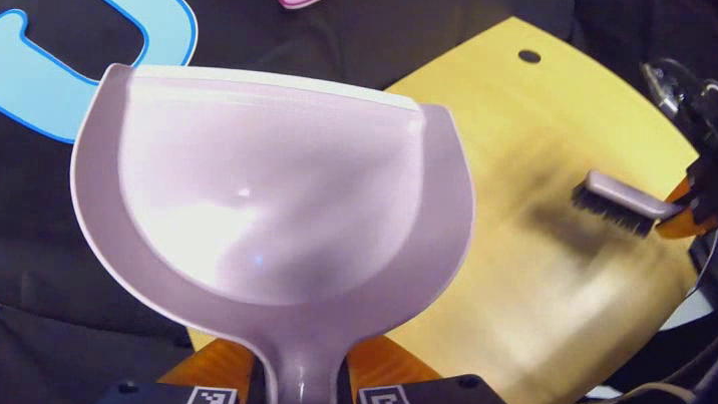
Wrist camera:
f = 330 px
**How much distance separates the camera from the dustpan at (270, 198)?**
147 mm

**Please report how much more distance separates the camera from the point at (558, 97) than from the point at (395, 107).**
198 mm

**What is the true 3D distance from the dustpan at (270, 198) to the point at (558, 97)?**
429 mm

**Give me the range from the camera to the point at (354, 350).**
106 mm

